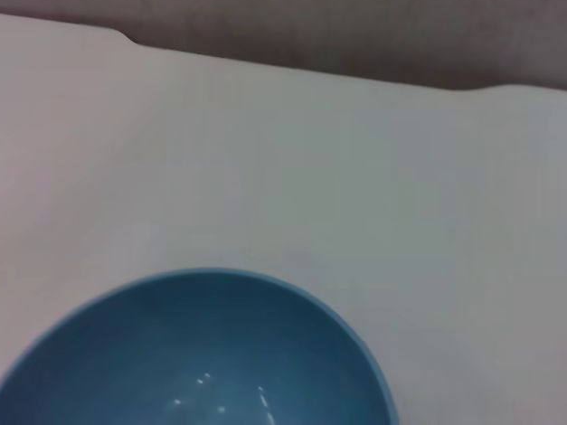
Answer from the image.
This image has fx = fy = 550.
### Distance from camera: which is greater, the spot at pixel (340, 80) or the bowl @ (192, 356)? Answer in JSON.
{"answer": "spot at pixel (340, 80)"}

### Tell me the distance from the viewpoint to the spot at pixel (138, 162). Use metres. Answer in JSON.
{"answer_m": 0.430}

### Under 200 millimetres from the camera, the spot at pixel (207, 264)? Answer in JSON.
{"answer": false}

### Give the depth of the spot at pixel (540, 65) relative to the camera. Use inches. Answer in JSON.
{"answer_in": 19.1}

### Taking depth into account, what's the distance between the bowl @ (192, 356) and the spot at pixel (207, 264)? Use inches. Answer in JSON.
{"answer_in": 3.4}

